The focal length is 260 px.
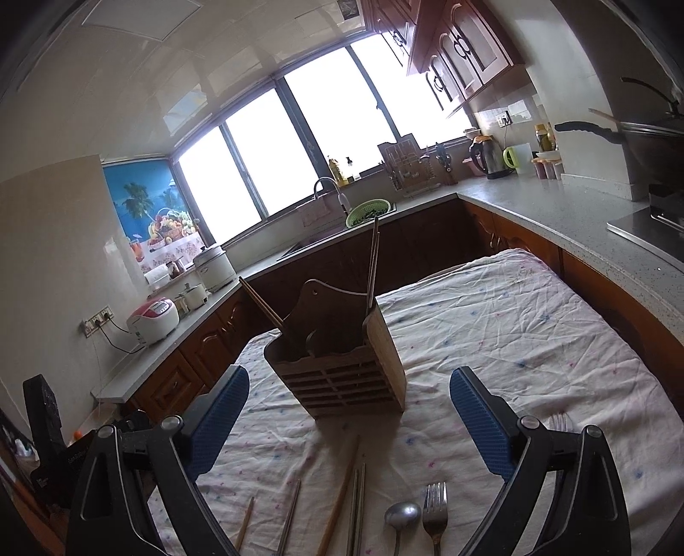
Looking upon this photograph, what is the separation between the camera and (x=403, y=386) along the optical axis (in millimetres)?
343

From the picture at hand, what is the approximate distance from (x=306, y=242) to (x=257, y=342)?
4.315ft

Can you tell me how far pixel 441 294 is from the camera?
526 mm

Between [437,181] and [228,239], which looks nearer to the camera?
[437,181]

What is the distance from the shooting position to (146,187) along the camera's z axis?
1694mm

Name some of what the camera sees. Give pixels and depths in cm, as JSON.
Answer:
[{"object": "fork", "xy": [435, 509], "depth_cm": 16.9}, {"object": "slatted wooden utensil holder", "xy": [342, 364], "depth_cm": 29.4}, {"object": "metal spoon", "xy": [402, 516], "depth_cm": 17.8}]

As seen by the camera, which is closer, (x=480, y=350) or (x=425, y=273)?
(x=480, y=350)

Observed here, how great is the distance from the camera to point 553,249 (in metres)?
0.463

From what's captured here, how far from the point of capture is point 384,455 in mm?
263

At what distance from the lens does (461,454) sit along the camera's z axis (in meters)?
0.220

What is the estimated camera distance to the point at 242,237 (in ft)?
7.213

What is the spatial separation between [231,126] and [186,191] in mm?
797

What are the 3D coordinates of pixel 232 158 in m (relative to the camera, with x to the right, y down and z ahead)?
(-1.064, -1.245, 2.037)

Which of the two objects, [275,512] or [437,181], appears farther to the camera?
[437,181]

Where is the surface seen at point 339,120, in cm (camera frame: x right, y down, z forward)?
(-6.8, -140.2, 181.3)

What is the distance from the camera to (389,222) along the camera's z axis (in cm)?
136.8

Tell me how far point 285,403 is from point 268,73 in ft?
8.008

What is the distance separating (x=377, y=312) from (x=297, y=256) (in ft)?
4.228
